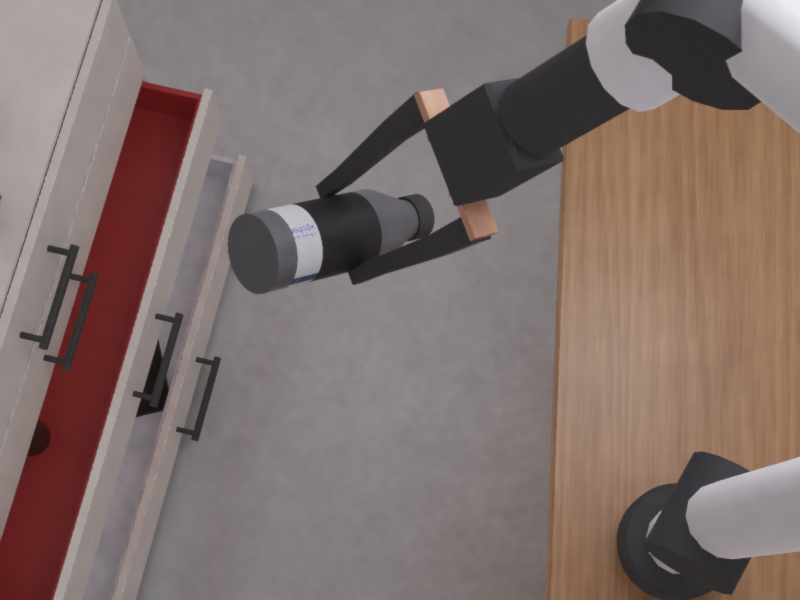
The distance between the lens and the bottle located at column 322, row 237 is 0.9 m.
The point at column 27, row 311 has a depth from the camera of 1.7 m.
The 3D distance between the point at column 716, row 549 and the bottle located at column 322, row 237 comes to 0.4 m.
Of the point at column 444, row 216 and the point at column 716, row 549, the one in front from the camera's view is the point at column 716, row 549.
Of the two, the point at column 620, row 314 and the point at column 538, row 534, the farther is the point at column 538, row 534.
